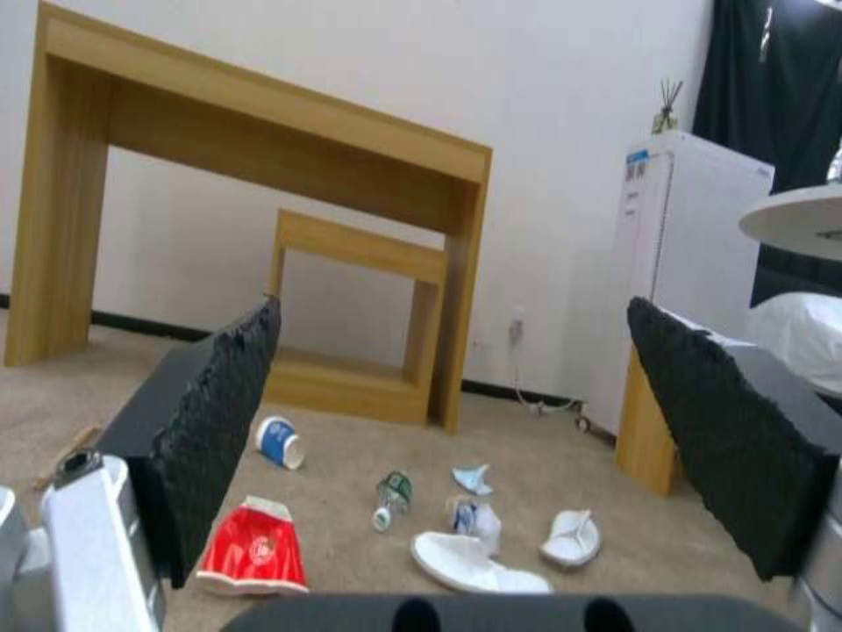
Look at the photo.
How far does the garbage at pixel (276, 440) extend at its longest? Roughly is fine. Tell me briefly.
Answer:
Maybe 0.13 metres.
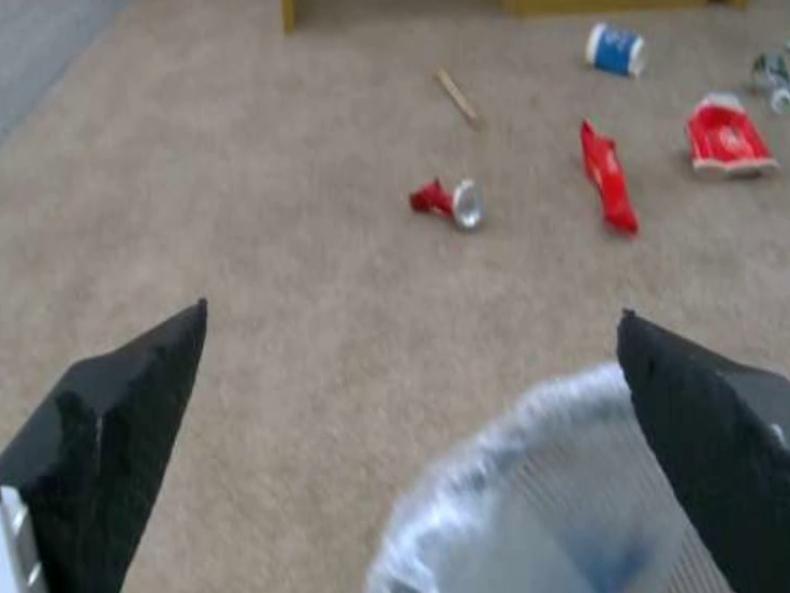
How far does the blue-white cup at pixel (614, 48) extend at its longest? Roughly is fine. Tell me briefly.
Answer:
Maybe 0.13 metres.
